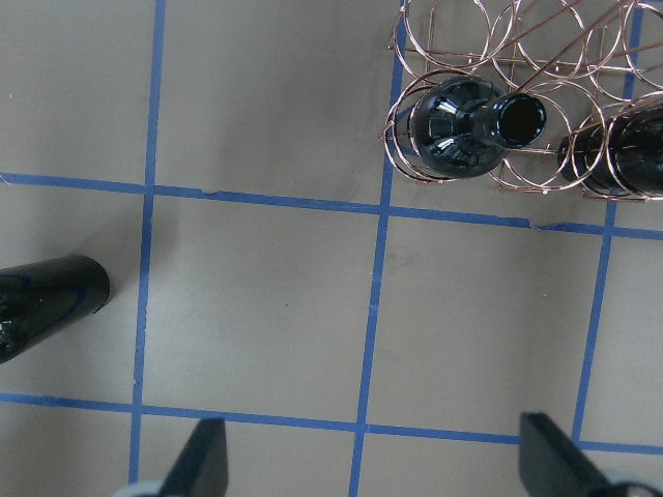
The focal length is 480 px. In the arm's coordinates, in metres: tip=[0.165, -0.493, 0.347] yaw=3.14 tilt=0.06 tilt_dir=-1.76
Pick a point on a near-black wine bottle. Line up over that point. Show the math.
Near-black wine bottle: at (468, 123)
Where the gripper would land: (342, 286)
Gap right in the picture ≈ 0.073 m
Gap up in the picture ≈ 0.123 m
Picture right, in the arm's axes = (cos(yaw), sin(yaw)) = (cos(3.14), sin(3.14)) = (-1.000, 0.002)
Picture up, in the arm's axes = (-sin(yaw), cos(yaw)) = (-0.002, -1.000)
Move = gap right × picture right + gap up × picture up = 0.073 × (-1.000, 0.002) + 0.123 × (-0.002, -1.000) = (-0.073, -0.123) m
New position = tip + move = (0.165, -0.493) + (-0.073, -0.123) = (0.092, -0.616) m
Length of the move = √((-0.073)² + (-0.123)²) = 0.143 m
Lined up to begin with (within 0.02 m)? 0.143 ≥ 0.02, so no
